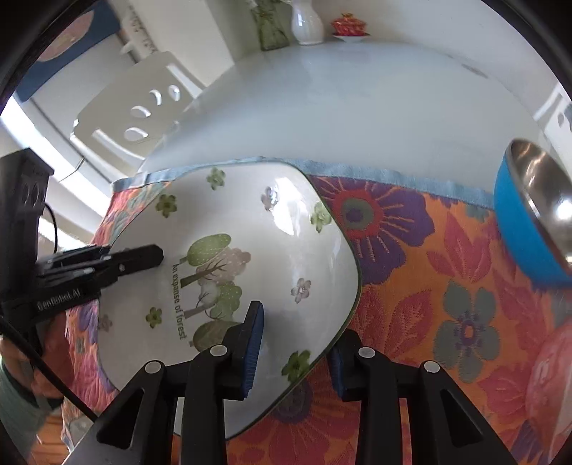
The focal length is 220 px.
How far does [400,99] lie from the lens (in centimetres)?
21.8

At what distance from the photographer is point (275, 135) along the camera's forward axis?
0.741 feet

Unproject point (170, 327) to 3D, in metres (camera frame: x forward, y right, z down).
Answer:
(0.140, -0.087, 0.055)

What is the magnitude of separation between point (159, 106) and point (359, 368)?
60.3cm

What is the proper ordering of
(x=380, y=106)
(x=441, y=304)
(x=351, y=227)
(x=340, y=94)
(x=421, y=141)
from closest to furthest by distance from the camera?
(x=441, y=304)
(x=351, y=227)
(x=421, y=141)
(x=380, y=106)
(x=340, y=94)

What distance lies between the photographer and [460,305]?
10.9cm

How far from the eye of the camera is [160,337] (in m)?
0.138

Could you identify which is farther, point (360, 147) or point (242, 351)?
point (360, 147)

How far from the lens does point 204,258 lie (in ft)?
0.530

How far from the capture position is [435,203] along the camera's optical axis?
5.63 inches

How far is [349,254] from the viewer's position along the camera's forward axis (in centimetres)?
10.9

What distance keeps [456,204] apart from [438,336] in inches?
4.18

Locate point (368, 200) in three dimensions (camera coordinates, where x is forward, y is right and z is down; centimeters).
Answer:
(15.8, 6.2, -4.0)

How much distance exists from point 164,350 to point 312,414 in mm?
112

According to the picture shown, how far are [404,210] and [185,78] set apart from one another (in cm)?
63.7

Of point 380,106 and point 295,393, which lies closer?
point 295,393

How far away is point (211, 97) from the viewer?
0.352m
